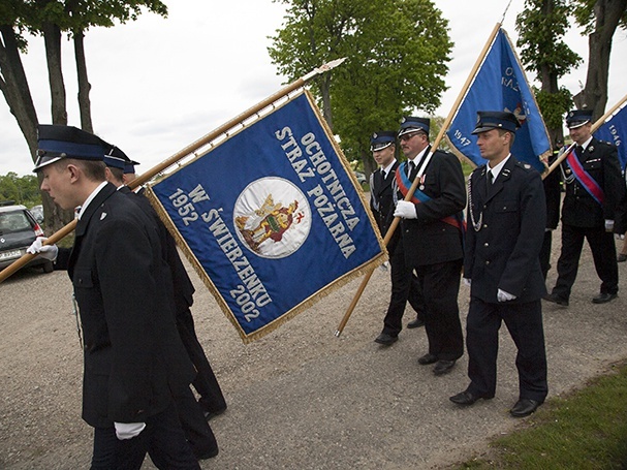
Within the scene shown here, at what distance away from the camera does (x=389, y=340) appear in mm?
4618

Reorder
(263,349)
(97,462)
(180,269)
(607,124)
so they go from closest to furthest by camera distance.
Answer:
1. (97,462)
2. (180,269)
3. (263,349)
4. (607,124)

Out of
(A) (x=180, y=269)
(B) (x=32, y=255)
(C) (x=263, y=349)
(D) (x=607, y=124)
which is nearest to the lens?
(B) (x=32, y=255)

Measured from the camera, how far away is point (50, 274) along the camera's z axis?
11.3 meters

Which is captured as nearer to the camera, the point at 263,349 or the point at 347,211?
the point at 347,211

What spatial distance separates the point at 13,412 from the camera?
4.19 m

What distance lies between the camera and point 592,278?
6167 mm

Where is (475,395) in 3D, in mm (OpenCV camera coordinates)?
(1201, 1187, 3374)

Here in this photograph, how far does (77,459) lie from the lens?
10.8 ft

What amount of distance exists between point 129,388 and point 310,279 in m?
1.91

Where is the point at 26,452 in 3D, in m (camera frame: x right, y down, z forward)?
(-2.20, 1.67, 3.47)

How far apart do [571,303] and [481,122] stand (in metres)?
3.15

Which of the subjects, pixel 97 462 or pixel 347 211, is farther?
pixel 347 211

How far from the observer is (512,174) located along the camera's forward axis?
321 cm

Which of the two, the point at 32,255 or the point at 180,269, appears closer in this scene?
the point at 32,255

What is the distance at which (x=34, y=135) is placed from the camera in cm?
1450

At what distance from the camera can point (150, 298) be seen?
1973 millimetres

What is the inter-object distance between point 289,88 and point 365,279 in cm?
202

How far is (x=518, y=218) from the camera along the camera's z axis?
317cm

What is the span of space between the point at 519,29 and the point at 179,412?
79.3 feet

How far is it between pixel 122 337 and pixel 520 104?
4.74 meters

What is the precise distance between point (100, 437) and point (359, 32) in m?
30.0

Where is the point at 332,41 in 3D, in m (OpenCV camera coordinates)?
(1.16, -12.07, 28.40)
